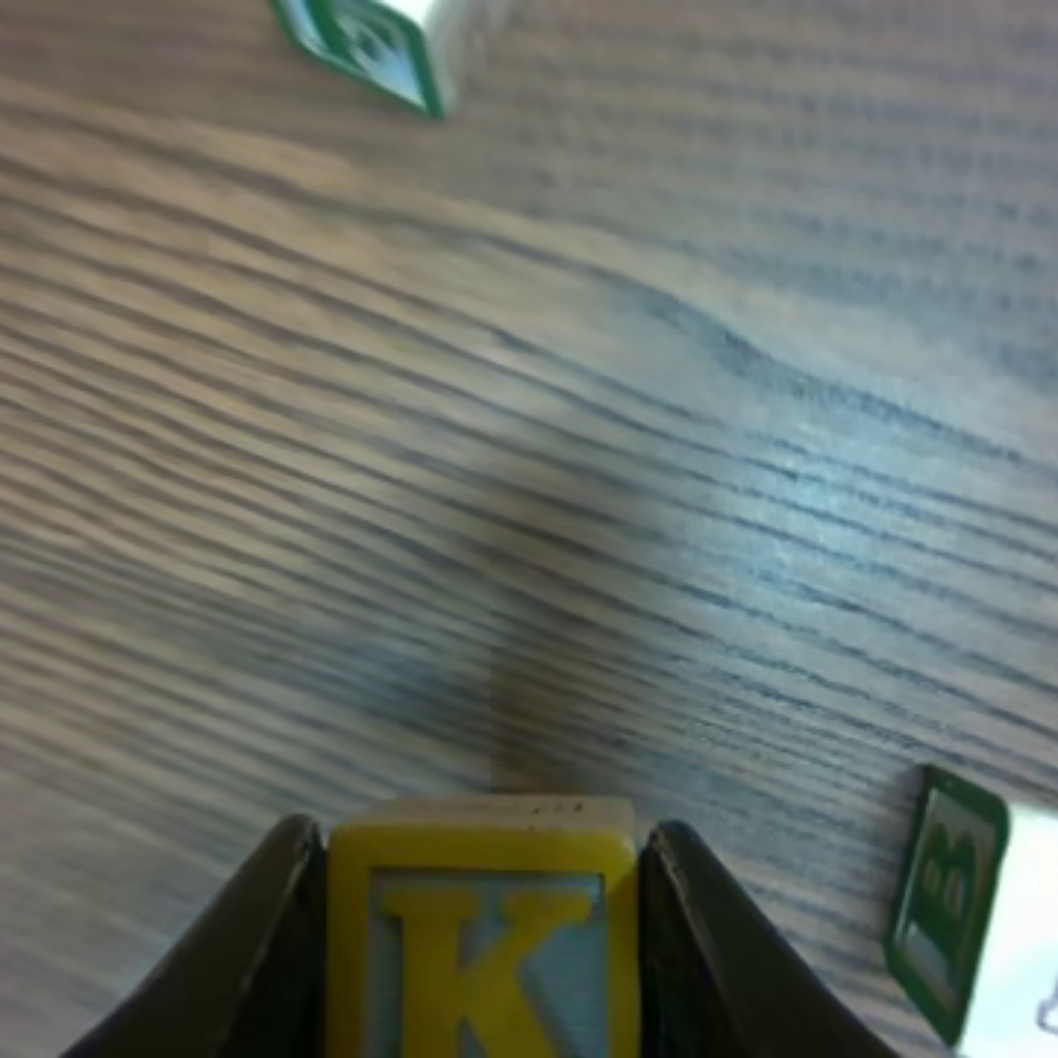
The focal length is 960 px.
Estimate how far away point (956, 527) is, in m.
0.14
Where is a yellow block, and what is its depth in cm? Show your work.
Location: (480, 883)
Endpoints: (330, 927), (636, 927)
Apparent size = 636 − 330 = 306 px
Actual size ≈ 2.7 cm
Distance from the camera = focal length × actual size / apparent size = 960 × 2.7 / 306 = 8.5 cm
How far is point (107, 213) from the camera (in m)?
0.16
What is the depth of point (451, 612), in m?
0.15
